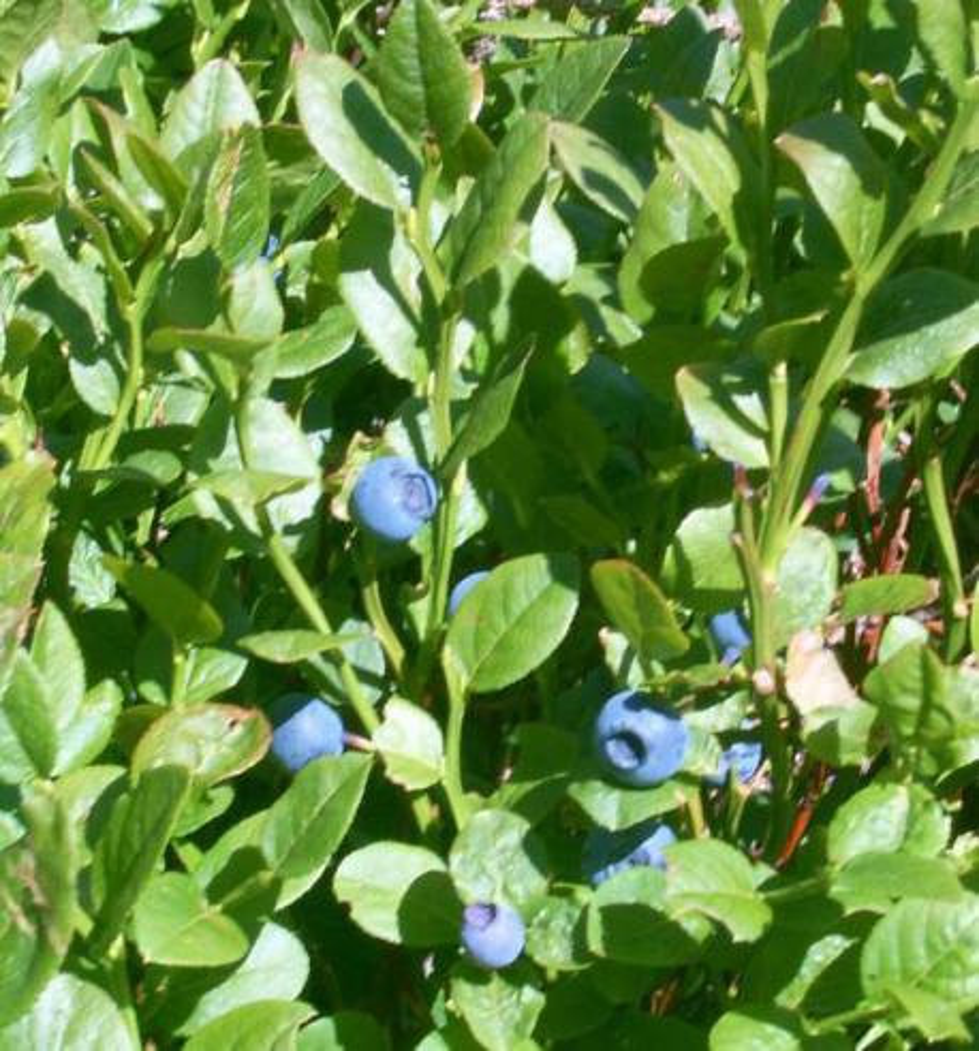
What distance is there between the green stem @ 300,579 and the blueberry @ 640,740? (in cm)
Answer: 3.4
